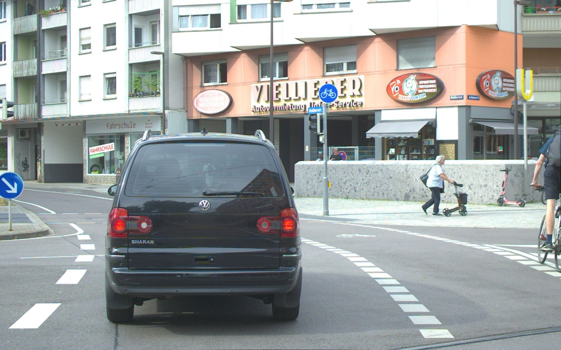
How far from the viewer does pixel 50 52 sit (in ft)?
205

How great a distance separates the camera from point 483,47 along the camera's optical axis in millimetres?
42206

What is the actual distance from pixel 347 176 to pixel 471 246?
20.1m

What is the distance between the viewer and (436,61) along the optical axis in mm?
43342

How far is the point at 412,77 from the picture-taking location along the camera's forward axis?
1732 inches

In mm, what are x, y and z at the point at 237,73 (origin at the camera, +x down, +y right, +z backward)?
(-5093, -2130, -52217)

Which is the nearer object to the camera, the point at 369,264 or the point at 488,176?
the point at 369,264

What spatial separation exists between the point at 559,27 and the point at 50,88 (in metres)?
32.3

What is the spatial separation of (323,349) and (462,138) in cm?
3526

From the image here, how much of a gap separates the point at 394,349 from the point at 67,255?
8767 mm

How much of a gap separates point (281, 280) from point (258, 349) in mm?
591

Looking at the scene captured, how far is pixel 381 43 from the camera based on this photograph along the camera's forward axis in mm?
45366

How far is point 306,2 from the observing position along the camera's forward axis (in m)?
46.1

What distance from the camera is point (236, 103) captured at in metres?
52.1

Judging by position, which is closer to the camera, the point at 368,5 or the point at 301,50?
the point at 368,5

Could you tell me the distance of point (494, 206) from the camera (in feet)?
106

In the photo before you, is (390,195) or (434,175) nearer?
(434,175)

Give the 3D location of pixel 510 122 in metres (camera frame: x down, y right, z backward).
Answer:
(-2.11, 10.03, -43.41)

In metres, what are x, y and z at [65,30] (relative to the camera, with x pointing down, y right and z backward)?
(-8.87, -13.49, -63.42)

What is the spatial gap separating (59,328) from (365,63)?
125ft

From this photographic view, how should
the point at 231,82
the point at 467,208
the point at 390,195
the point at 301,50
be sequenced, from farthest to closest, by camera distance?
the point at 231,82 → the point at 301,50 → the point at 390,195 → the point at 467,208

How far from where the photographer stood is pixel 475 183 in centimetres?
3348

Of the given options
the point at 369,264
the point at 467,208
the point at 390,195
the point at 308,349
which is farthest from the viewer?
the point at 390,195
